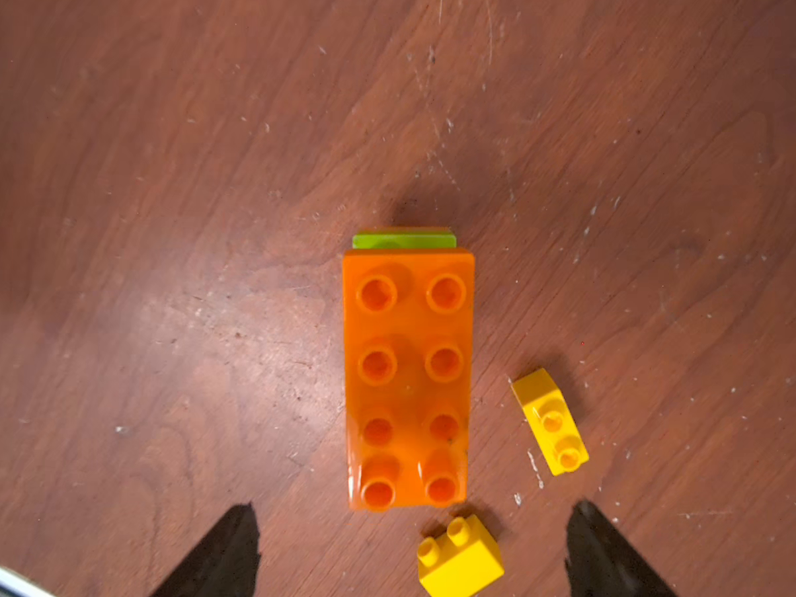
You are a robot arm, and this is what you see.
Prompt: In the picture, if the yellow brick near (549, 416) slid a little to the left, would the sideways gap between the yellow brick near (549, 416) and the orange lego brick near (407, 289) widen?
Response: no

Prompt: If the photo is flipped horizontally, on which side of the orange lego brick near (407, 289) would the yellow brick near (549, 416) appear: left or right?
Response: left

